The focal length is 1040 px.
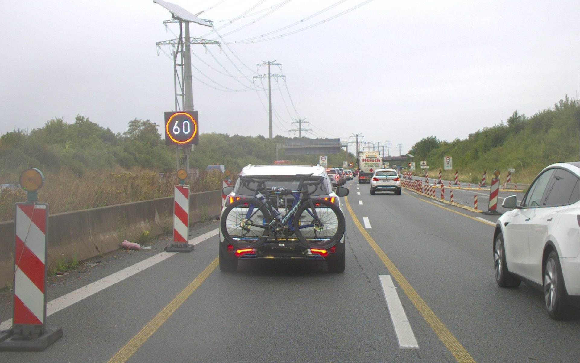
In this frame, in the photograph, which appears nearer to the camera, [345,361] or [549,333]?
[345,361]

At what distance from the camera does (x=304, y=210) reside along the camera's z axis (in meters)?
13.6

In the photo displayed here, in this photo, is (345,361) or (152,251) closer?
(345,361)

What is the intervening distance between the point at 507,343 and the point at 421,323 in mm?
1266

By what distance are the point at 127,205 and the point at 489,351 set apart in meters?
12.0

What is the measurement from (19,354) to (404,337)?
133 inches

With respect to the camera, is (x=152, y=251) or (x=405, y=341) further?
(x=152, y=251)

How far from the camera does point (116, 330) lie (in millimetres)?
9501

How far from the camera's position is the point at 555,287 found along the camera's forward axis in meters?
10.8

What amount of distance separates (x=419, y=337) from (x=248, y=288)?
4.35 m

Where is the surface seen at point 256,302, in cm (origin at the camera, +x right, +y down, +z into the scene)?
(-36, 138, 1156)

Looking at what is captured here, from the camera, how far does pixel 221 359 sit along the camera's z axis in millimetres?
8297

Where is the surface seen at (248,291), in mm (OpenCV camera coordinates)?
(-488, 1398, 12839)

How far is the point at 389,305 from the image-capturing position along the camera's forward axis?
459 inches

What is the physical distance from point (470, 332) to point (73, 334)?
367cm

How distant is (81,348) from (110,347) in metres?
0.25

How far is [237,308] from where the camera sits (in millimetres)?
11141

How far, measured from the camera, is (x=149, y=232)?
68.4 ft

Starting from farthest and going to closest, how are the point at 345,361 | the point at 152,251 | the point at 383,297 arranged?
the point at 152,251 → the point at 383,297 → the point at 345,361

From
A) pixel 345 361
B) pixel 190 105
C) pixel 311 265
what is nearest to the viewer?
pixel 345 361

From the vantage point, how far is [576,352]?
8.70 meters

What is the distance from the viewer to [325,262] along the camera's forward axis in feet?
44.3

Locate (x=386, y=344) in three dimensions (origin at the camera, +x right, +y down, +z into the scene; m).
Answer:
(0.86, 1.45, 9.07)
